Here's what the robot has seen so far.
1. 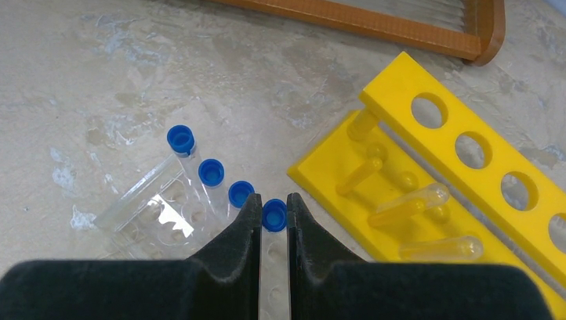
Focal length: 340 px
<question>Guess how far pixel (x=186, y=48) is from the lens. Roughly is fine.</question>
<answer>~28 cm</answer>
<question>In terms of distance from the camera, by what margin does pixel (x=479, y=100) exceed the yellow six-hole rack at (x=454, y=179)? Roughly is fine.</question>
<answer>~12 cm</answer>
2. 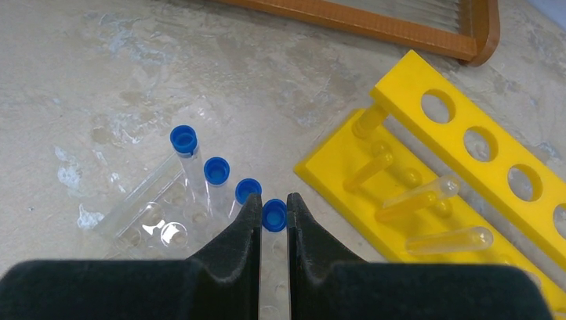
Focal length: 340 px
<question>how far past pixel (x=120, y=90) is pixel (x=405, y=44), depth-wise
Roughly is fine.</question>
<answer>~4 cm</answer>
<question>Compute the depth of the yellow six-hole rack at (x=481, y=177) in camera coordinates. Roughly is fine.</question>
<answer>~18 cm</answer>
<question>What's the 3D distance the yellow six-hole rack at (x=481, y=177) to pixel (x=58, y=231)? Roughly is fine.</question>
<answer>~27 cm</answer>
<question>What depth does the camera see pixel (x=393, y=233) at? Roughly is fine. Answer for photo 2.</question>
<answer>~25 cm</answer>
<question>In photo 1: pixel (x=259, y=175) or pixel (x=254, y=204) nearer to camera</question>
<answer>pixel (x=254, y=204)</answer>
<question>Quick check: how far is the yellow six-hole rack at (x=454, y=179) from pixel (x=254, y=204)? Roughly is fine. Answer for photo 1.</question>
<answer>~12 cm</answer>
